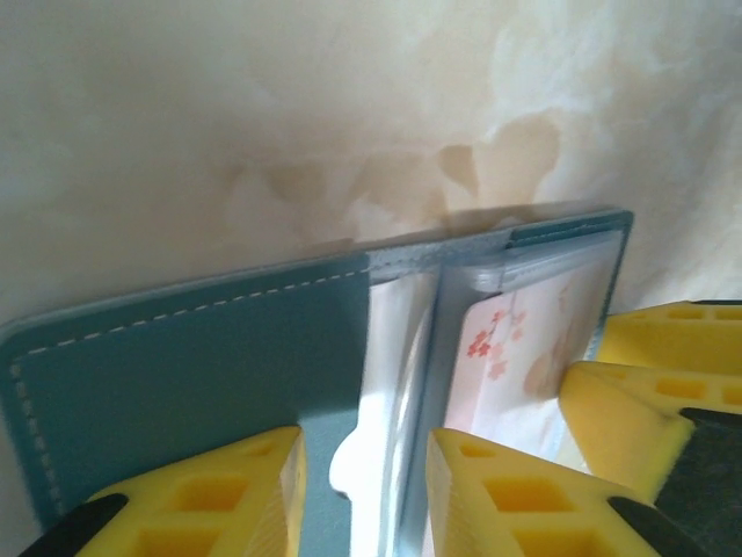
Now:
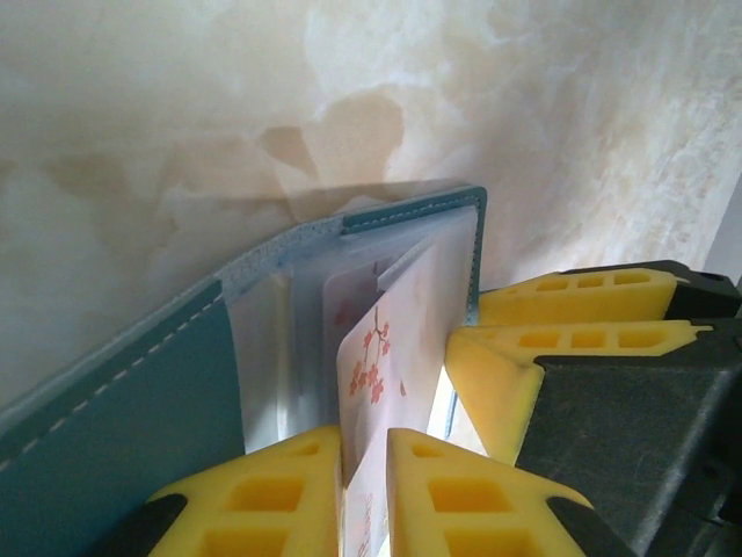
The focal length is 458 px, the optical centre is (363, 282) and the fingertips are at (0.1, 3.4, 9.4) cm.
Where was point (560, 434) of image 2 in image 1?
[705, 499]
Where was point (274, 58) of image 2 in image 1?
[462, 79]
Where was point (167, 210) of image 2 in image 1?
[352, 218]
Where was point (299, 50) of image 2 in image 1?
[485, 72]
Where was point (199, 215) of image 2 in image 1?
[376, 225]
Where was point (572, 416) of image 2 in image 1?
[723, 481]
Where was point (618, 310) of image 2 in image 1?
out of view
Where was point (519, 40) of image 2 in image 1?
[679, 66]
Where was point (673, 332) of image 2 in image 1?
out of view
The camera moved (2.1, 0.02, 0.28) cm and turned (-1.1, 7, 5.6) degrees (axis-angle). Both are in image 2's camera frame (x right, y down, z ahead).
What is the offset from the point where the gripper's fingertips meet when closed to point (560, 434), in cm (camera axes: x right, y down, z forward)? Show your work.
Match in image 1: (705, 499)
Lens distortion: small
Without the rotation = (705, 499) rotated by (1.1, -7, -5.6) degrees = (639, 443)
Shift in x = 639 - 560 = 79 px
Pixels from centre = 639 - 363 = 276 px
Depth = (focal length * move right - pixels from centre * move ahead) / shift = (458 * 2.1 - 276 * 0.28) / 79 = (961.8 - 77.28) / 79 = 884.52 / 79 = 11.2 cm
Right of the camera = (x - centre x) * depth / focal length = (560 - 363) * 11.2 / 458 = 4.8 cm
Down from the camera = (y - centre y) * depth / focal length = (434 - 282) * 11.2 / 458 = 3.7 cm
Offset = (right, down, depth) - fingertips = (4.8, 3.7, 11.2) - (0.1, 3.4, 9.4) = (4.7, 0.3, 1.8) cm
Would closing now pinch that exact spot? no
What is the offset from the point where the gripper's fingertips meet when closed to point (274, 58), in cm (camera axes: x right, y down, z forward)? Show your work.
Match in image 1: (462, 79)
Lens distortion: small
Without the rotation = (462, 79) rotated by (1.1, -7, -5.6) degrees = (385, 66)
Shift in x = 385 - 274 = 111 px
Pixels from centre = 385 - 363 = 22 px
Depth = (focal length * move right - pixels from centre * move ahead) / shift = (458 * 2.1 - 22 * 0.28) / 111 = (961.8 - 6.16) / 111 = 955.64 / 111 = 8.6 cm
Right of the camera = (x - centre x) * depth / focal length = (274 - 363) * 8.6 / 458 = -1.7 cm
Down from the camera = (y - centre y) * depth / focal length = (58 - 282) * 8.6 / 458 = -4.2 cm
Offset = (right, down, depth) - fingertips = (-1.7, -4.2, 8.6) - (0.1, 3.4, 9.4) = (-1.8, -7.6, -0.8) cm
Would closing now pinch that exact spot? no
